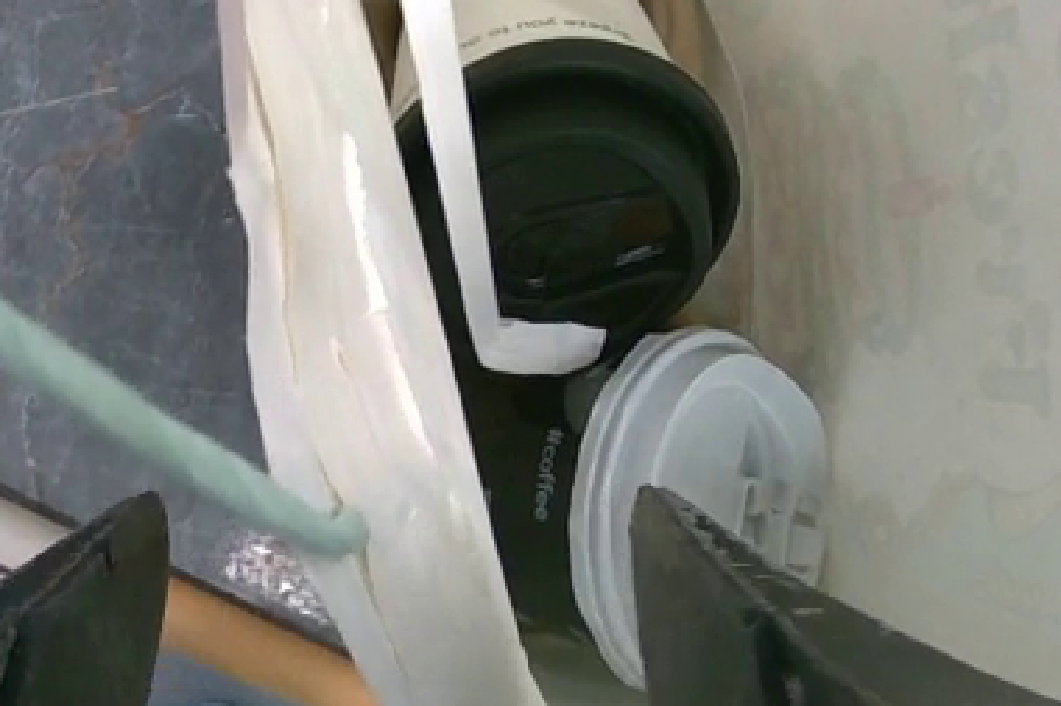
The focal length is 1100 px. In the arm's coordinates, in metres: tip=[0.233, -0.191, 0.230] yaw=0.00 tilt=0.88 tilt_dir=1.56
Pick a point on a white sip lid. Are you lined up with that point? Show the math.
White sip lid: pixel (707, 422)
Going straight down, the gripper lands at: (398, 514)
Gap right in the picture: about 0.070 m
Gap up in the picture: about 0.009 m
Picture right, in the arm's axes = (cos(yaw), sin(yaw)) = (cos(0.00), sin(0.00)) = (1.000, 0.000)
Picture up, in the arm's axes = (-sin(yaw), cos(yaw)) = (0.000, 1.000)
Move = gap right * picture right + gap up * picture up = 0.070 * (1.000, 0.000) + 0.009 * (0.000, 1.000) = (0.070, 0.009) m
Goal = tip + move = (0.233, -0.191) + (0.070, 0.009) = (0.303, -0.182) m
Length of the move = sqrt(0.070^2 + 0.009^2) = 0.071 m
Lined up (within 0.02 m)? 0.071 >= 0.02, so no
